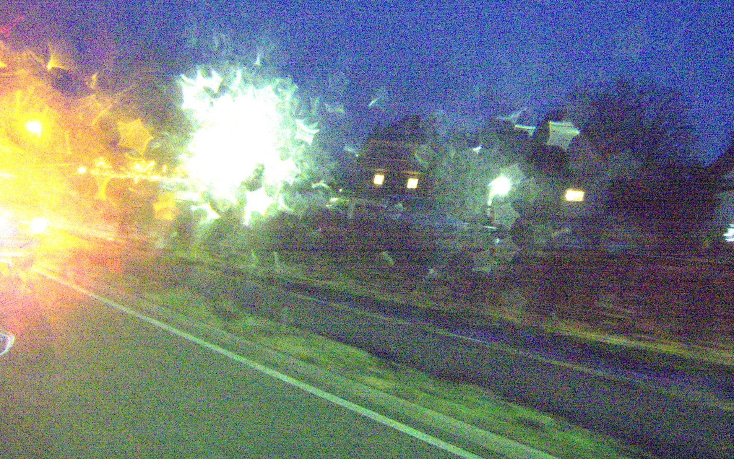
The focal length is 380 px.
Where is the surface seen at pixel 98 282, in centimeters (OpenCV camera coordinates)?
(-515, 77, 718)

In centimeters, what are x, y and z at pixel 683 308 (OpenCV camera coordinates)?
(852, 179, 1021)

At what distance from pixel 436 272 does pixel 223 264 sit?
776cm

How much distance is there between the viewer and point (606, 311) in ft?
34.9

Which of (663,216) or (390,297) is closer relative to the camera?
(390,297)

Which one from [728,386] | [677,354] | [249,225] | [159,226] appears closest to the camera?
[728,386]

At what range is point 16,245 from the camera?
6.11 meters

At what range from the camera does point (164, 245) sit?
48.3ft

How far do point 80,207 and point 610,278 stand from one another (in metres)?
20.0

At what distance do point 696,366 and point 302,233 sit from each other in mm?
11498

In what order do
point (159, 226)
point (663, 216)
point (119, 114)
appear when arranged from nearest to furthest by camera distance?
point (159, 226), point (663, 216), point (119, 114)

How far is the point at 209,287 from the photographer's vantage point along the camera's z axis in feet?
26.6

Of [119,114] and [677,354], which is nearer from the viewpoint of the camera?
[677,354]

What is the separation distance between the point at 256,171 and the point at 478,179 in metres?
56.5

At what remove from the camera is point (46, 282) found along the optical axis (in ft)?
22.1

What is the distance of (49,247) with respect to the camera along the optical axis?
6.54 meters

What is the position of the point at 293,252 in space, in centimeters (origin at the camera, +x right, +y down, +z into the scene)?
(-268, 42, 1338)

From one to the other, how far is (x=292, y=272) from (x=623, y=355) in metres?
9.86

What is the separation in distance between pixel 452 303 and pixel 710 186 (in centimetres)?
2230

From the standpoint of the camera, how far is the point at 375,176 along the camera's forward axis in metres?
41.0

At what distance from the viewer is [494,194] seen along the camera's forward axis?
4634cm

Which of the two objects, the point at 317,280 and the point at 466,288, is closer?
the point at 466,288

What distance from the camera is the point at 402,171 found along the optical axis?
38.9 metres
